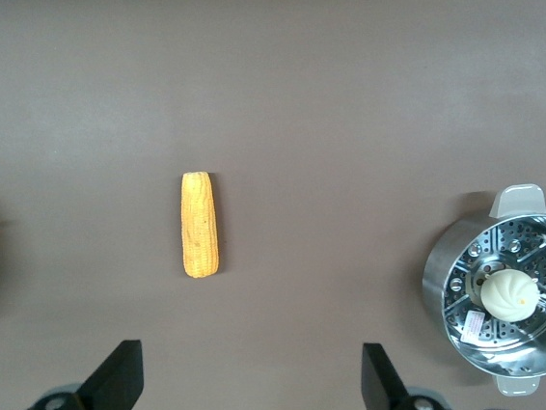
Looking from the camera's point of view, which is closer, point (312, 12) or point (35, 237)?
point (312, 12)

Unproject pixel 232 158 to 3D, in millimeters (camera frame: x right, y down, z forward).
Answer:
(-61, -69, 563)

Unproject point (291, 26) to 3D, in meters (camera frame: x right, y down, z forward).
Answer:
(0.027, -0.254, 0.537)

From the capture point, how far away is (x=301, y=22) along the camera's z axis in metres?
0.536

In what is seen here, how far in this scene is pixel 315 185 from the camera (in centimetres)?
56.6

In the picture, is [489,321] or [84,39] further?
[489,321]

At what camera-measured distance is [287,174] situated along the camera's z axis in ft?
1.852

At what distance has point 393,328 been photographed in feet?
1.946

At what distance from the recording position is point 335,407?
0.613m

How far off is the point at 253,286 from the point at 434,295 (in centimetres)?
27.1

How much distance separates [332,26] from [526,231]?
1.398 ft

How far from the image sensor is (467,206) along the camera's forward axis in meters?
0.565

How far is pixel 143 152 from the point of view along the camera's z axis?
564 millimetres

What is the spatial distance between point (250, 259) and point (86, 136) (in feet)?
1.008

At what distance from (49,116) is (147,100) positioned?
148 mm

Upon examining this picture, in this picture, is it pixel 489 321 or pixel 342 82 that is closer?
pixel 342 82

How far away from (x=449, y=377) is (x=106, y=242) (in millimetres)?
598

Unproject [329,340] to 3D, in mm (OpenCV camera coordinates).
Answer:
(92, 220, 598)

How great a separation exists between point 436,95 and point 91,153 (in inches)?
20.48

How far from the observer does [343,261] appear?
0.580 meters

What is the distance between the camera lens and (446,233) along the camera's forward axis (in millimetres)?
560
